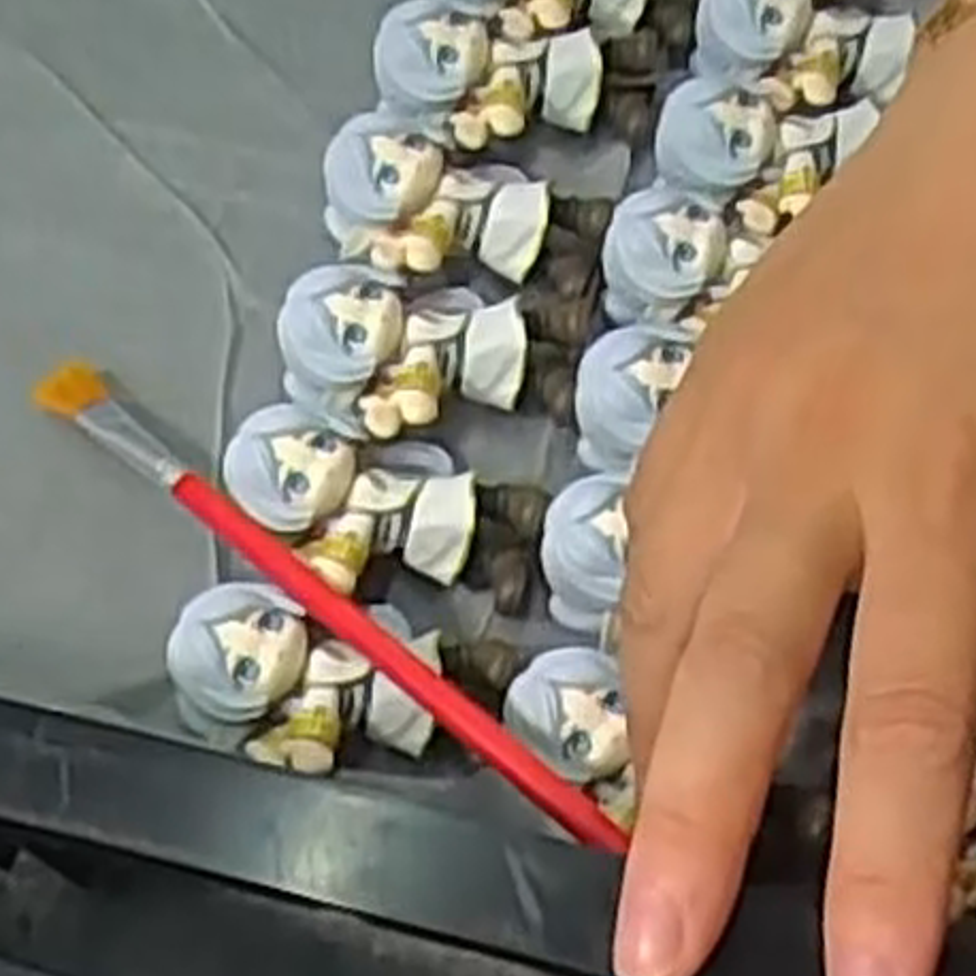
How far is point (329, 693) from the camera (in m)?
0.297
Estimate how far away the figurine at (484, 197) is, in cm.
35.9
